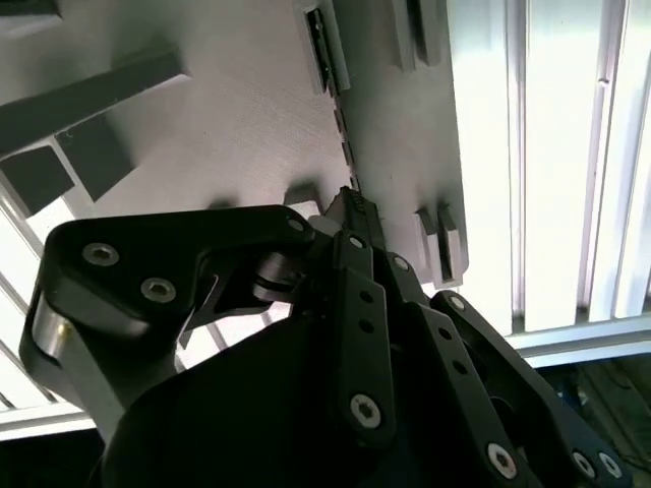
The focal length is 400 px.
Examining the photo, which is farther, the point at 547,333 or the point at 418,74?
the point at 547,333

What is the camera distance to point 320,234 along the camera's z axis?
0.130 metres

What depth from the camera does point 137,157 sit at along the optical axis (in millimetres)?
200

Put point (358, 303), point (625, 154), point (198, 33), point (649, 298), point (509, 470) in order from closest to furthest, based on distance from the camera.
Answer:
point (509, 470) < point (358, 303) < point (198, 33) < point (625, 154) < point (649, 298)

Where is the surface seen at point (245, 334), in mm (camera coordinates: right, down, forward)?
(-53, 64, 274)

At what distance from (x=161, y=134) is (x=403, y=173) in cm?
11.9

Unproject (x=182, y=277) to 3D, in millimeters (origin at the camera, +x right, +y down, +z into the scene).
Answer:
(-29, 7, 82)

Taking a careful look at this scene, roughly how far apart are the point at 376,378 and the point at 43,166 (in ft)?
0.631

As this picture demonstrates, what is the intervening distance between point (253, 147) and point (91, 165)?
7.2 centimetres

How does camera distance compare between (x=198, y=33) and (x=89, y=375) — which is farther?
(x=198, y=33)

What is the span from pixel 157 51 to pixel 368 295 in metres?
0.149

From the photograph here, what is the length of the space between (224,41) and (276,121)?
0.040m

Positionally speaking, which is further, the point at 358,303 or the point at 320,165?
the point at 320,165

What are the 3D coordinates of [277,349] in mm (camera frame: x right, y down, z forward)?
(-9, 21, 79)

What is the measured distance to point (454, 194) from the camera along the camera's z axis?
0.206 metres

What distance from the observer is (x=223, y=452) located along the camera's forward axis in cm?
5.7

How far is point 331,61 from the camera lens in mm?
153

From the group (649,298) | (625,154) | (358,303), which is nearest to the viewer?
(358,303)

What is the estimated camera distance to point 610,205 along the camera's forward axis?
0.696 feet

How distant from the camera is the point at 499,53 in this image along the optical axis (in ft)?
0.574

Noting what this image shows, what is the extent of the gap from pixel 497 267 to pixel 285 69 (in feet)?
0.528

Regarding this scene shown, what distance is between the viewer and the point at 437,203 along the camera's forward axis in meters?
0.209

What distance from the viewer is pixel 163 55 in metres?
0.169
